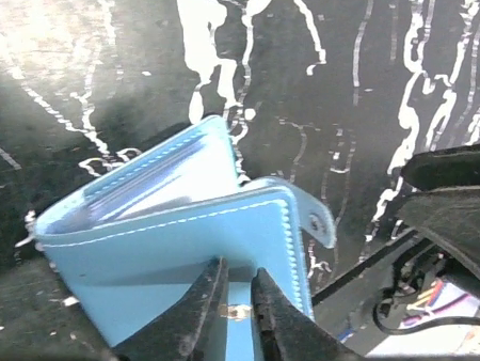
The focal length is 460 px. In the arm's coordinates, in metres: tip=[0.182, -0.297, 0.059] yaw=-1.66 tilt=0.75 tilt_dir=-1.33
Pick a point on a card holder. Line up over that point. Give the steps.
Card holder: pixel (130, 236)
Where the gripper would land: (236, 272)
Error right in the picture ≈ -0.023 m
Error up in the picture ≈ 0.014 m
Picture right, in the arm's axes = (cos(yaw), sin(yaw)) = (cos(-1.66), sin(-1.66)) = (-0.089, -0.996)
Picture up, in the arm's axes = (-sin(yaw), cos(yaw)) = (0.996, -0.089)
Move = error right × picture right + error up × picture up = -0.023 × (-0.089, -0.996) + 0.014 × (0.996, -0.089) = (0.016, 0.022) m
Target = tip + move = (0.182, -0.297) + (0.016, 0.022) = (0.198, -0.275) m
Length of the move = √(0.016² + 0.022²) = 0.027 m
Lined up before moving (within 0.02 m)? 0.027 ≥ 0.02, so no
